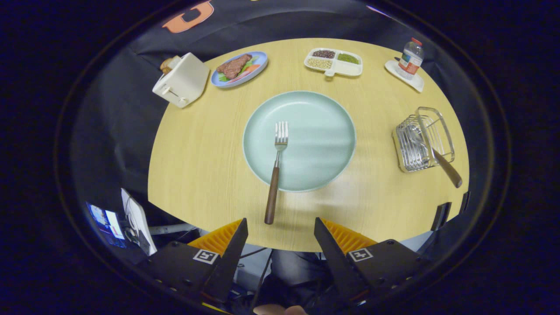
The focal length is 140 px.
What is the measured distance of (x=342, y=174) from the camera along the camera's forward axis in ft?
0.758

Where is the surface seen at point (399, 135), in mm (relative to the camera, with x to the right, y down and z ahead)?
(212, -53, 188)

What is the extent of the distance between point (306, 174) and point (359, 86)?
0.279 meters

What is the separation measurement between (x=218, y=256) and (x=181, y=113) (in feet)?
1.778

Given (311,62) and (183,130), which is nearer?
(311,62)

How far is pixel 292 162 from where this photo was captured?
251 millimetres

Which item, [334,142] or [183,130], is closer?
[334,142]

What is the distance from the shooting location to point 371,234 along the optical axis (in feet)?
0.609

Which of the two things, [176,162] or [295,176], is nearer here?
[295,176]

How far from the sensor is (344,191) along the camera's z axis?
8.76 inches

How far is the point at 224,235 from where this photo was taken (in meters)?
0.100

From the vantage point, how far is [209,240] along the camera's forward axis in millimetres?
85

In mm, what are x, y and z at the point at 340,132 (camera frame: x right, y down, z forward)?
(104, -59, 241)

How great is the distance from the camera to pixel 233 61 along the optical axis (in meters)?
0.334

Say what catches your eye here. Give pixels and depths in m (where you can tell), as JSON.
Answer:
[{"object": "white toaster", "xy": [181, 81], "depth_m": 0.264}, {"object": "round wooden table", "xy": [197, 175], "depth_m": 0.299}, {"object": "white tray", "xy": [407, 76]}, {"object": "spoon", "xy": [437, 159]}, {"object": "white divided dish", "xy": [333, 62], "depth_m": 0.277}, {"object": "pale green plate", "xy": [323, 131], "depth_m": 0.251}]

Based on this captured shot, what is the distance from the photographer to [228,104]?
1.107ft

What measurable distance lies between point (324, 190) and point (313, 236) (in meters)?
0.100

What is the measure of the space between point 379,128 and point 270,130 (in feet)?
0.741
